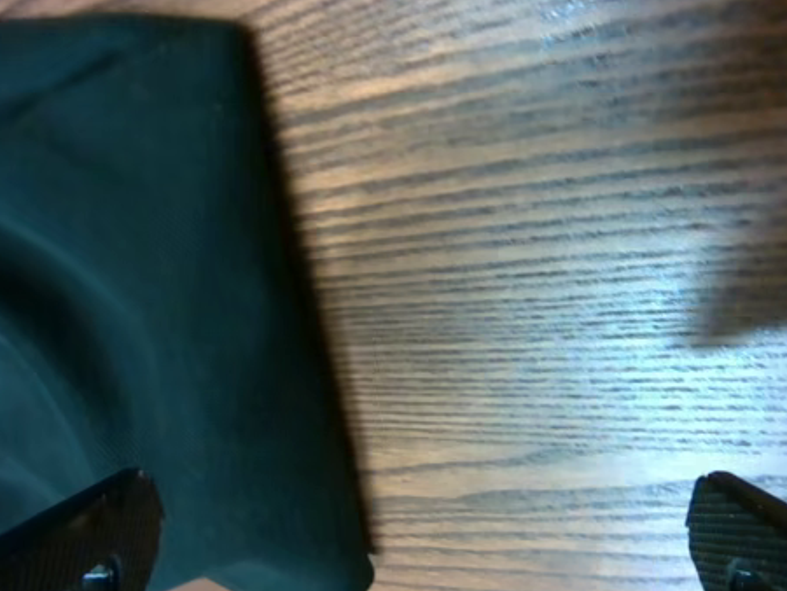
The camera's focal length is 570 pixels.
distance, fingertips to the black fabric at (97, 345): 11.5 centimetres
